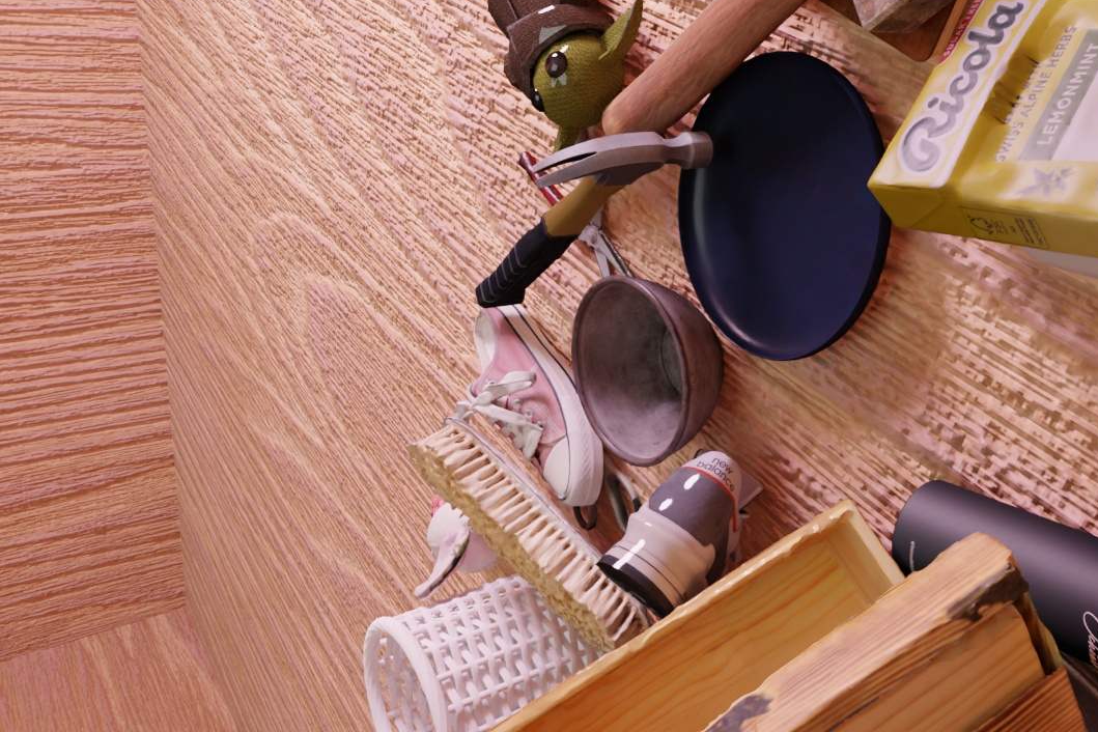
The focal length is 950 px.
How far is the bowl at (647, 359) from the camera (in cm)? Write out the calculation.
Edges: (644, 279), (644, 467)
Real span ≈ 14.4 cm
Span in the image = 467 - 279 = 188 px
Depth = focal length · real span / span in the image = 950 · 14.4 / 188 = 72.8 cm
